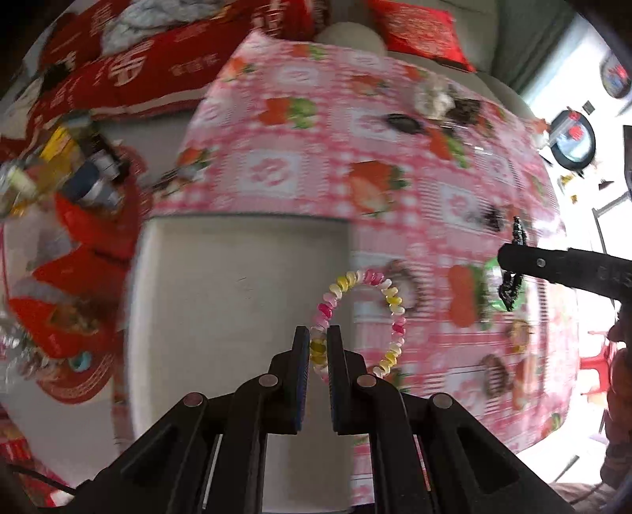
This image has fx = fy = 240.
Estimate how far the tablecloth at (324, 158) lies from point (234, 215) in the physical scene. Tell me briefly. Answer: The 3D distance between point (234, 215) and the tablecloth at (324, 158) comes to 0.140 m.
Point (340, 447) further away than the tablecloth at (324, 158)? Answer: No
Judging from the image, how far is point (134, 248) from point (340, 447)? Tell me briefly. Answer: The distance of point (134, 248) from point (340, 447) is about 0.528 m.
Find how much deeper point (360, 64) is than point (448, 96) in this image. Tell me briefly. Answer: Relative to point (448, 96), point (360, 64) is further back by 0.060 m.
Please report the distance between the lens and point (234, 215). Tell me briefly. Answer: The range from the camera to point (234, 215) is 0.217 m.
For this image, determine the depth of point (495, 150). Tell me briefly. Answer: The estimated depth of point (495, 150) from the camera is 0.346 m.
